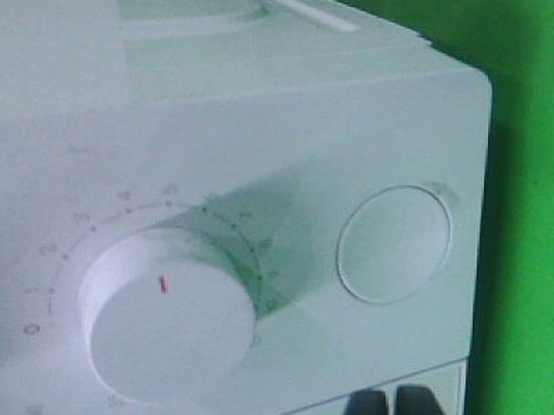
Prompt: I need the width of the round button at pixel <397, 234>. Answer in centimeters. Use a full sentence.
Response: Measured across, the round button at pixel <397, 234> comes to 3.4 centimeters.

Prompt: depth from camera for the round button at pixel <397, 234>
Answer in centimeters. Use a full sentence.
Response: The distance from the camera to the round button at pixel <397, 234> comes out to 18.5 centimeters.

